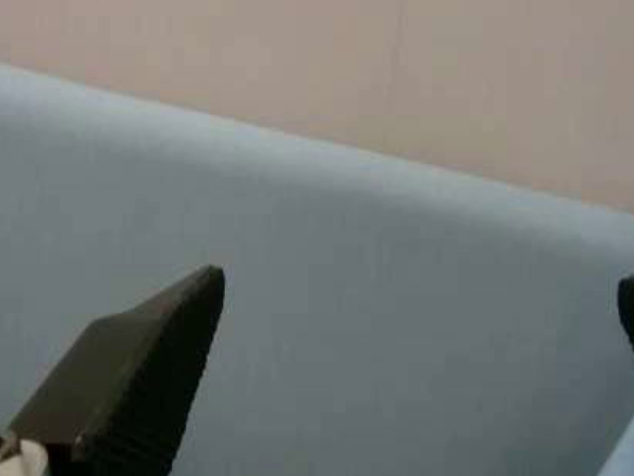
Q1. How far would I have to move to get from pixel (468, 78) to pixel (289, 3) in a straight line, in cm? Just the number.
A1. 16.2

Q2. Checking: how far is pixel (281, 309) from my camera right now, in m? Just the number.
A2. 0.348

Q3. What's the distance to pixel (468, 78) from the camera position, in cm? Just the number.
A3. 43.6

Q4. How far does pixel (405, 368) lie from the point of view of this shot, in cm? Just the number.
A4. 34.8

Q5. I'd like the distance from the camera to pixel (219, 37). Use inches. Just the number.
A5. 17.6

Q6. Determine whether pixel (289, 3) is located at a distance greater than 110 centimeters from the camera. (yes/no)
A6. No.

